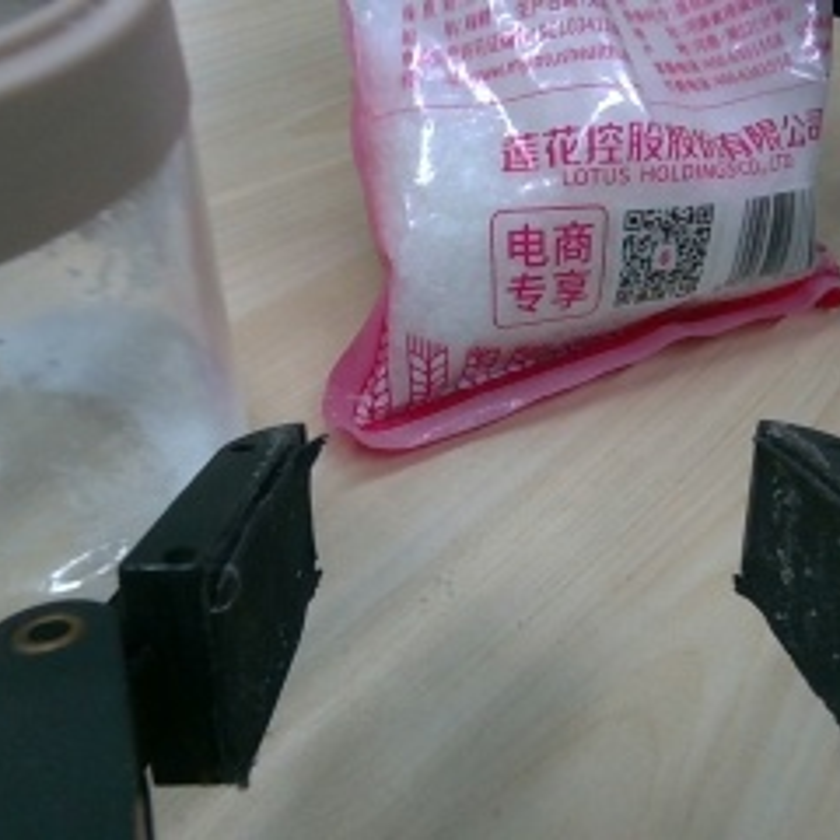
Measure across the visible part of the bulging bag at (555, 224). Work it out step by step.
Real size ≈ 10.2 cm
Edge pixels: (376, 224), (813, 224)
Size in pixels = 813 − 376 = 437 px
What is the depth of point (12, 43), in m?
0.07
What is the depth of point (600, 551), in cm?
14.6
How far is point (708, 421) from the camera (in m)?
0.17
